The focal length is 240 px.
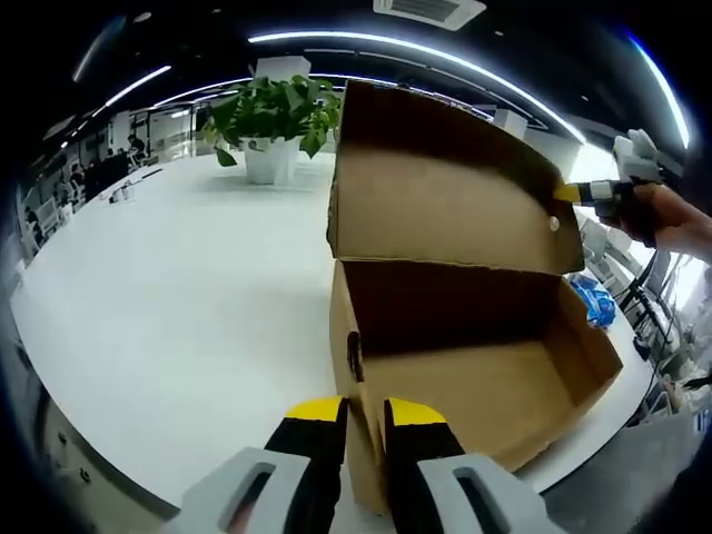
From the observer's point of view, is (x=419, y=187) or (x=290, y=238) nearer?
(x=419, y=187)

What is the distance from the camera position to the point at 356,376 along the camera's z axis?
0.105 meters

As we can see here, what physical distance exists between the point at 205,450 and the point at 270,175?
57.6cm

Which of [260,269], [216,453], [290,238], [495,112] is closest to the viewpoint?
[216,453]

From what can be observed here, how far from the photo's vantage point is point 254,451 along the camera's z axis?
0.057 meters

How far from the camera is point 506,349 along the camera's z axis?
0.730ft

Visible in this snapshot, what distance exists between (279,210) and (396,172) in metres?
0.300

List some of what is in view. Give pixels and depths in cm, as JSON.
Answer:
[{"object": "brown cardboard shoe box", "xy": [478, 367], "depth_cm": 20.2}, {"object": "potted green plant", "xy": [273, 117], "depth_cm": 36.1}, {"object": "white worktop", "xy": [167, 300], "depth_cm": 20.4}, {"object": "hinged cardboard lid", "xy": [445, 189], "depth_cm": 19.8}]

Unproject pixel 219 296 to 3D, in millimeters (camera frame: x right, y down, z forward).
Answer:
(-167, 7, 229)

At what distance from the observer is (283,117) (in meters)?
0.371

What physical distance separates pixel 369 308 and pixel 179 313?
8.28 inches

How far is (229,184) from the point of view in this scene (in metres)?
0.501

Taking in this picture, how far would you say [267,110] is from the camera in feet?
1.140

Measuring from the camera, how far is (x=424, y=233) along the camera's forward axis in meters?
0.192

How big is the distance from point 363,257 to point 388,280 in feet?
0.092

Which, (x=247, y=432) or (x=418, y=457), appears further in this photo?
(x=247, y=432)

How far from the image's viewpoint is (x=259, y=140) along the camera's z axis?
40.8 cm

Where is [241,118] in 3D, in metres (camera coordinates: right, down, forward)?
(-0.265, -0.365, 0.345)
